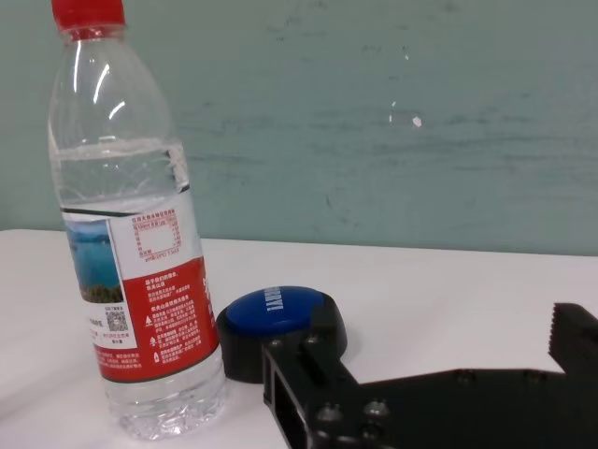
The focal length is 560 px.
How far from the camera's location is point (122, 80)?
0.270m

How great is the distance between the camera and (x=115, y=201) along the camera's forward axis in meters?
0.263

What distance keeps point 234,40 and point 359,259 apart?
0.269 m

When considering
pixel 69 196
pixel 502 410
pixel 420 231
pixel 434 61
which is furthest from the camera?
pixel 420 231

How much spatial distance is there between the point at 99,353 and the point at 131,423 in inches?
1.58

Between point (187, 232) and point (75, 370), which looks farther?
point (75, 370)

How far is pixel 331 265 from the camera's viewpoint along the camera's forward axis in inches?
21.32

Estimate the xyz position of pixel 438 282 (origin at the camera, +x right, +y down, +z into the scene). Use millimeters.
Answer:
(107, 41, 463)

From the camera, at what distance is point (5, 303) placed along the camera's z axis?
558mm

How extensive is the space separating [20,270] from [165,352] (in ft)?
1.540

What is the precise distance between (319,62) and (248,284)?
0.754ft

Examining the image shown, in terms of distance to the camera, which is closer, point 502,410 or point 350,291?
point 502,410

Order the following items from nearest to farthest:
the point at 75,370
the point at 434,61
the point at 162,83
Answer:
the point at 75,370 → the point at 434,61 → the point at 162,83

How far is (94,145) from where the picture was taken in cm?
25.8

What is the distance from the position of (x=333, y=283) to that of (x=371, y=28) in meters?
0.237

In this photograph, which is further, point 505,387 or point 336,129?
point 336,129

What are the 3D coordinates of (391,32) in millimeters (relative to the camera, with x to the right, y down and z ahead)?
(75, -181, 514)

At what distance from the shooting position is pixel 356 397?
0.364 feet

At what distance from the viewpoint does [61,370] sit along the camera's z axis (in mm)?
393

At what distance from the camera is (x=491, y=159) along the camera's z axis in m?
0.499

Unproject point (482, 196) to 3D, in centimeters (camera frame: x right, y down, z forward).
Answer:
(15.8, -3.2, 51.3)

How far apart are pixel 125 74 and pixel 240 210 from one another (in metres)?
0.400

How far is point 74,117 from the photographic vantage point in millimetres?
260
